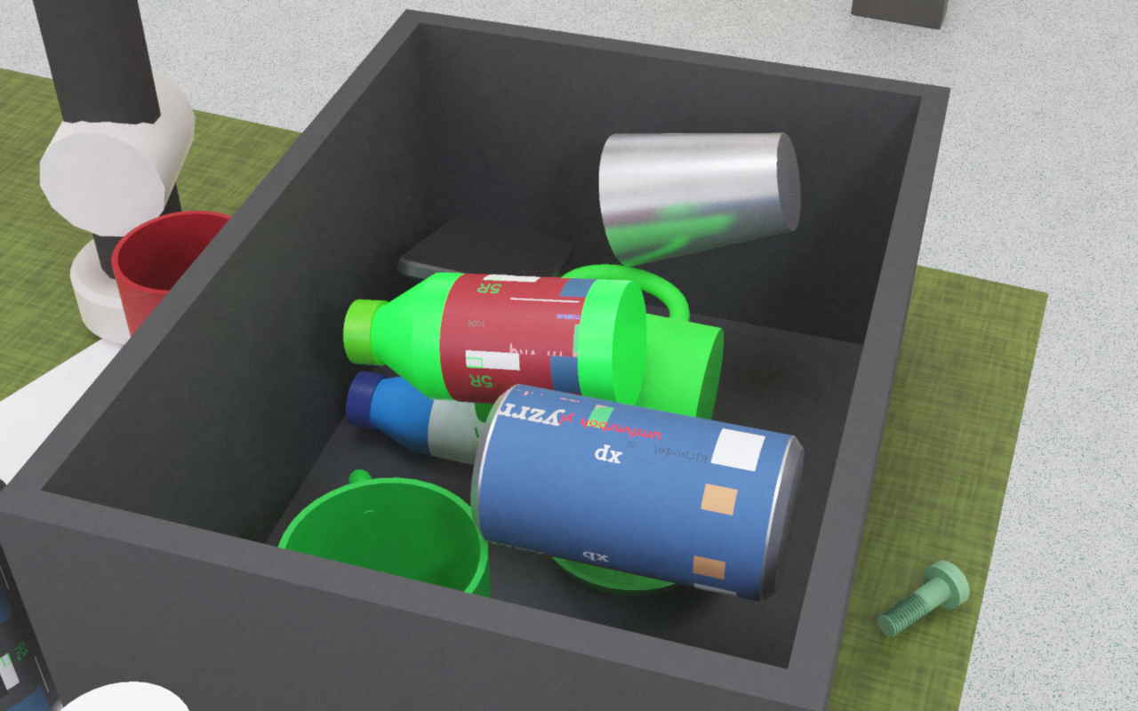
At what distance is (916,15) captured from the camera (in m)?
2.45

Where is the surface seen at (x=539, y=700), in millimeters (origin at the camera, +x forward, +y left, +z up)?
(491, 10, -117)

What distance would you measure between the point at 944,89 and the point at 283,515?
0.40 m

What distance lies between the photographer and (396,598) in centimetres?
48.5

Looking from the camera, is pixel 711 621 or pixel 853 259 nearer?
pixel 711 621

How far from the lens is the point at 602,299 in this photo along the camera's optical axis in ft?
2.02

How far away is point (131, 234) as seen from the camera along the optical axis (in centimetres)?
76.7

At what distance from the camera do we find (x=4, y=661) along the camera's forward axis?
2.012 ft

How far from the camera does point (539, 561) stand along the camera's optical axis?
2.355ft

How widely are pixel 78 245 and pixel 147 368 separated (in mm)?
383

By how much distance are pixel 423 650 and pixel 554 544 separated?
0.292ft

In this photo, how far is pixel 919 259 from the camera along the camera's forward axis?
1.96 m

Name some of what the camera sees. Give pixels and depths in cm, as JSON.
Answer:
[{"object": "bolt", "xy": [927, 597], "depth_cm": 68.3}, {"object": "cup", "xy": [695, 192], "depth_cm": 70.0}]

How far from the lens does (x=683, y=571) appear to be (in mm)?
552

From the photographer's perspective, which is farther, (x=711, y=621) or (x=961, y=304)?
(x=961, y=304)

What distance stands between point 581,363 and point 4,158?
1.895 ft

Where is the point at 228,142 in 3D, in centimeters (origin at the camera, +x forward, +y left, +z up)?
(102.1, 24.0, 15.0)

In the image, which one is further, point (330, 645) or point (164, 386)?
point (164, 386)
